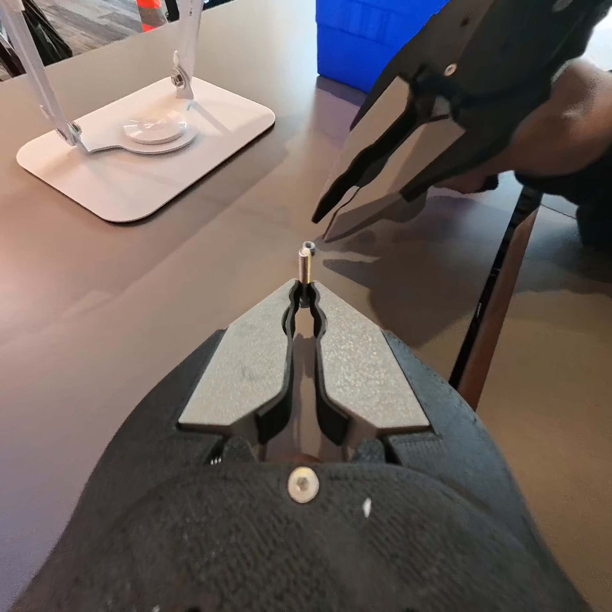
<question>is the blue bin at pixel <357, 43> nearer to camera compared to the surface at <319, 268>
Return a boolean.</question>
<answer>False</answer>
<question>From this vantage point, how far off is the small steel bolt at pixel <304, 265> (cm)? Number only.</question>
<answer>11.8</answer>
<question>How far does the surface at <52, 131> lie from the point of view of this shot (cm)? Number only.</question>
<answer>26.5</answer>
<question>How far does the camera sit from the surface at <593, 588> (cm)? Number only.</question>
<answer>12.6</answer>
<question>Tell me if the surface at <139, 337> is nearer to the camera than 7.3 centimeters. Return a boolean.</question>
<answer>False</answer>
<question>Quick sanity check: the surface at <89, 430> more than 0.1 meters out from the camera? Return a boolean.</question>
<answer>True</answer>
